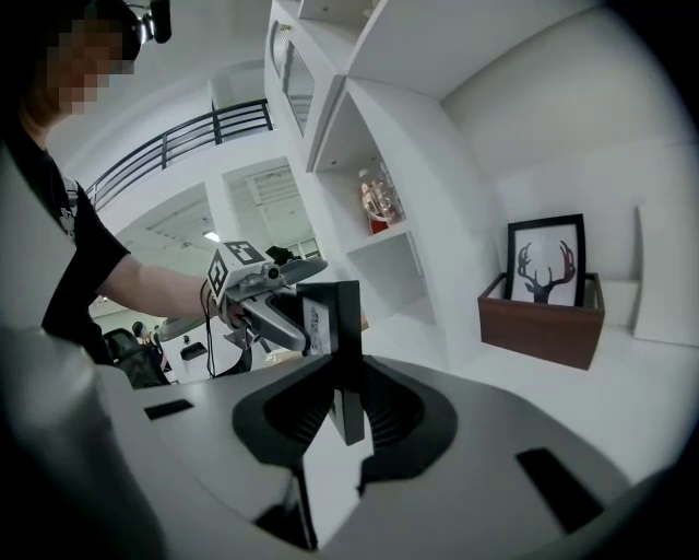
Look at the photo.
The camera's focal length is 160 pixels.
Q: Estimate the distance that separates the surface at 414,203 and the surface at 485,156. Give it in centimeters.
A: Straight line: 25.3 centimeters.
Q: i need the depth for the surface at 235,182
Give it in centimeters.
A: Its depth is about 187.7 centimeters.
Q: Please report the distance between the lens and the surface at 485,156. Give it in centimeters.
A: The surface at 485,156 sits about 23.8 centimeters away.
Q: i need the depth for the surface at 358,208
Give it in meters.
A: Approximately 0.457 meters.
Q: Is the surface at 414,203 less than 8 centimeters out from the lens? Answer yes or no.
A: no
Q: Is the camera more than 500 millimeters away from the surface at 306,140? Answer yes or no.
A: no
